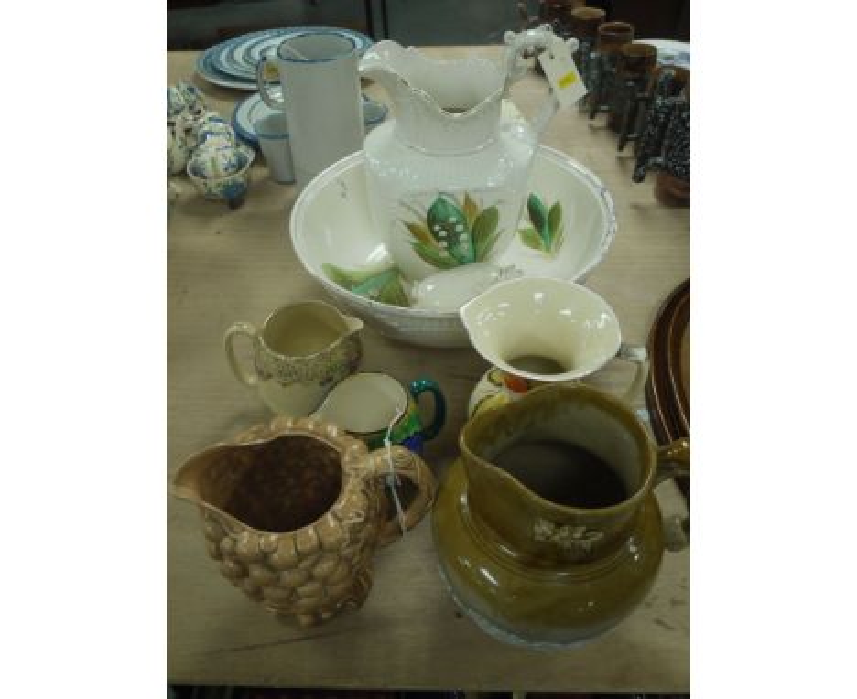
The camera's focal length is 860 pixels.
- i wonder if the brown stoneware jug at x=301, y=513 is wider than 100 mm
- yep
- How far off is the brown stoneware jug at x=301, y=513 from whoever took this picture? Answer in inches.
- 26.6 in or so.
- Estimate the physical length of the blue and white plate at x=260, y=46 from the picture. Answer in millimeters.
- around 266 mm
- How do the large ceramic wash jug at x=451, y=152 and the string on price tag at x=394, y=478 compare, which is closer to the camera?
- It looks like the string on price tag is nearer.
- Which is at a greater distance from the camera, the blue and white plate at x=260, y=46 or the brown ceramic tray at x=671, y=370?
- The blue and white plate sits farther back.
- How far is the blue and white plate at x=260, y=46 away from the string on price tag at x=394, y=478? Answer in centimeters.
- About 99.6 cm.
